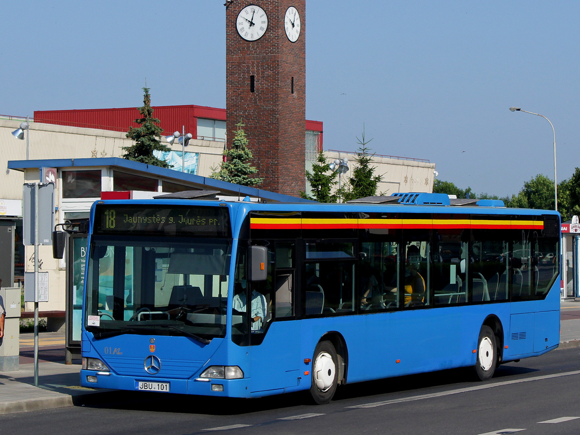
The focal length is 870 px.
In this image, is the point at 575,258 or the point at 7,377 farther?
the point at 575,258

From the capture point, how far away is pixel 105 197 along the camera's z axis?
49.6 ft

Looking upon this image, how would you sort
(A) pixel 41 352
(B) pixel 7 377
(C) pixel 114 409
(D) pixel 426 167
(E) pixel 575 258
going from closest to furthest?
1. (C) pixel 114 409
2. (B) pixel 7 377
3. (A) pixel 41 352
4. (E) pixel 575 258
5. (D) pixel 426 167

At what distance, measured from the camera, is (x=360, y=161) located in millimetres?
34168

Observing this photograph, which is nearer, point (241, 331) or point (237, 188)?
point (241, 331)

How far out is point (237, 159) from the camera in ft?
126

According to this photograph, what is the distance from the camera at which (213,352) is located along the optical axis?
9.67 metres

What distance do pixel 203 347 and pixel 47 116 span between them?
234ft

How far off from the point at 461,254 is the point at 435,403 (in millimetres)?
2827

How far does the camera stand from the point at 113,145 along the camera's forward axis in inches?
2039

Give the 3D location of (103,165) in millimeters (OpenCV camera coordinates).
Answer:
(-4110, -1153, 19171)

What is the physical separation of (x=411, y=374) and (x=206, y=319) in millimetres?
4869

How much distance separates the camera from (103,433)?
9.01 metres

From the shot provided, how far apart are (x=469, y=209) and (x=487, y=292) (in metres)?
1.36

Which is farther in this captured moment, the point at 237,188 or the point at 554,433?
the point at 237,188

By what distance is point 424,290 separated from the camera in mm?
12502

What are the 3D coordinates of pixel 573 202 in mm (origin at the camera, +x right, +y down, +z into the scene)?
(20457, -1119, 62761)

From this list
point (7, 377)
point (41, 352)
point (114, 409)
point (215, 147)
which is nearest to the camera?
point (114, 409)

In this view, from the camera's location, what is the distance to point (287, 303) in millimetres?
10375

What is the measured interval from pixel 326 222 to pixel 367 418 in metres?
2.53

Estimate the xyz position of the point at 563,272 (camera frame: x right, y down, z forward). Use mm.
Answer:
(10939, 2186, 34766)

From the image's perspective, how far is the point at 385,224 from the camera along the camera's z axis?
1194cm

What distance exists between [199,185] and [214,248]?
1202 centimetres
